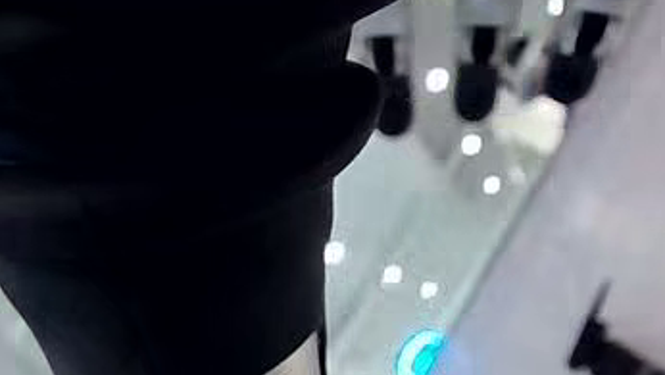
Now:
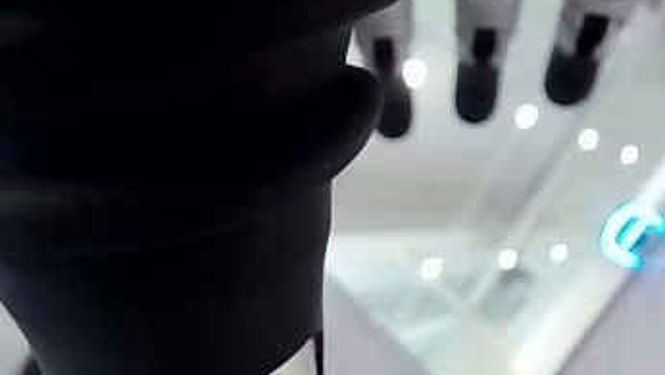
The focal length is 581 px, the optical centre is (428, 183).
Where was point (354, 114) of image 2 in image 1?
on the gripper
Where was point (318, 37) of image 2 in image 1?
on the gripper
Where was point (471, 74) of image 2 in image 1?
on the gripper
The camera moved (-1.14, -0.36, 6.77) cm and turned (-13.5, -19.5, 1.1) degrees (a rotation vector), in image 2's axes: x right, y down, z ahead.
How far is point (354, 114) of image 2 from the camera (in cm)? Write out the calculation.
Same point in image 1: it moves with the camera, so can't triangulate
Depth by eye ≈ 7.2 cm
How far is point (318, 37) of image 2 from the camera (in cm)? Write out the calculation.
Same point in image 1: it moves with the camera, so can't triangulate
Depth by eye ≈ 6.4 cm
